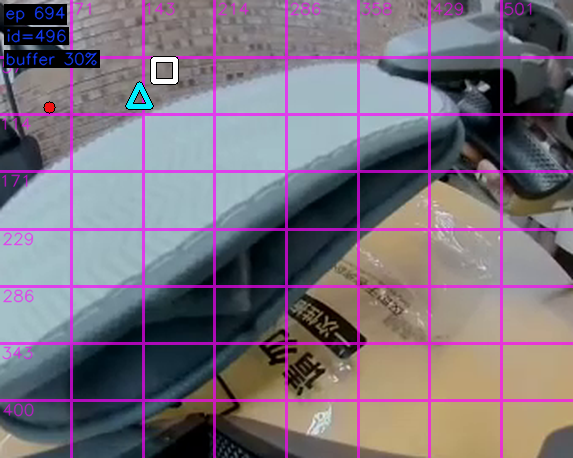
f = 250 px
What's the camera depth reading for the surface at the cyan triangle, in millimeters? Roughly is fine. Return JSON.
{"estimate_mm": 1332}
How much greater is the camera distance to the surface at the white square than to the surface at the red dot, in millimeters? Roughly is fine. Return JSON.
{"estimate_mm": 347}
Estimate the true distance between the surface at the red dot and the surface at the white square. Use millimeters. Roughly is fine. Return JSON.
{"estimate_mm": 708}
